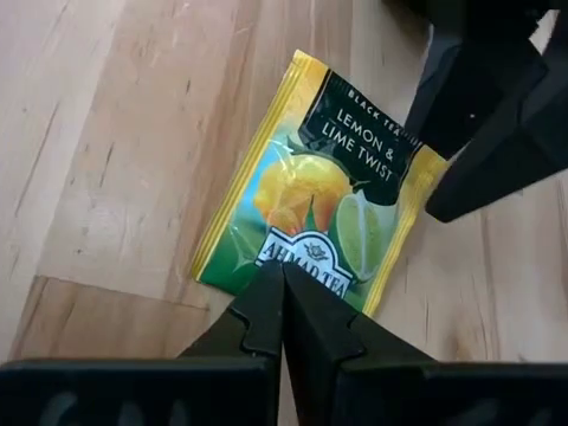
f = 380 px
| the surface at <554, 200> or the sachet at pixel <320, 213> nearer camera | The sachet at pixel <320, 213>. |
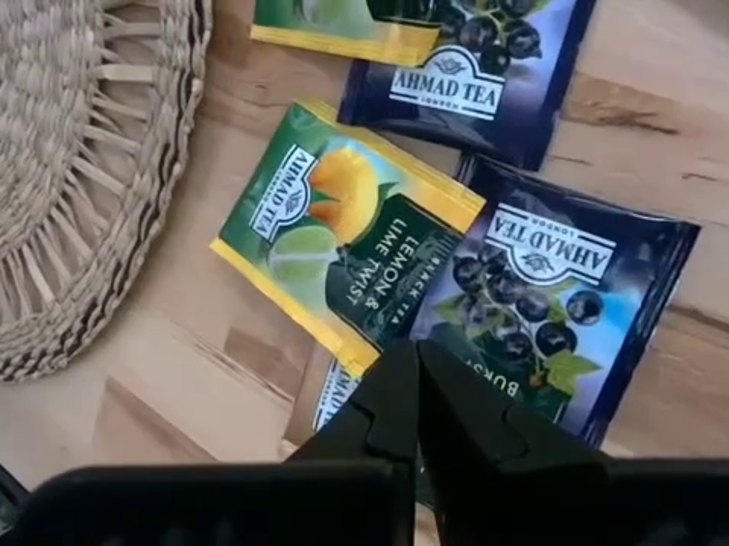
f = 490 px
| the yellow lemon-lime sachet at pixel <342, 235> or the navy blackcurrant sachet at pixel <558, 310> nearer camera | The navy blackcurrant sachet. |
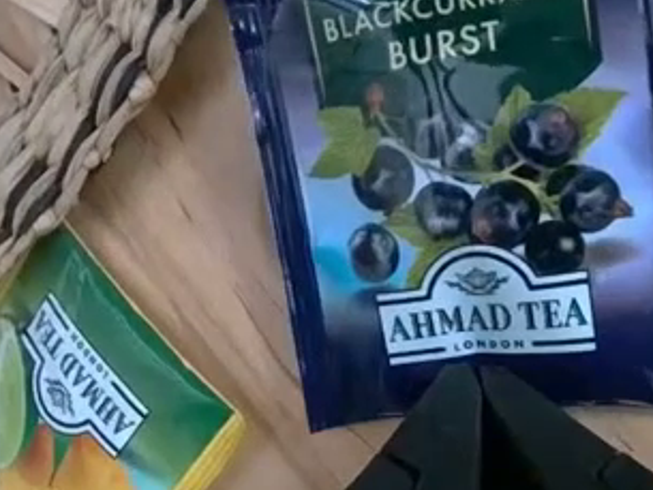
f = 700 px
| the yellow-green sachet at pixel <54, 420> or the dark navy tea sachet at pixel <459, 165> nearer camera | The dark navy tea sachet. |
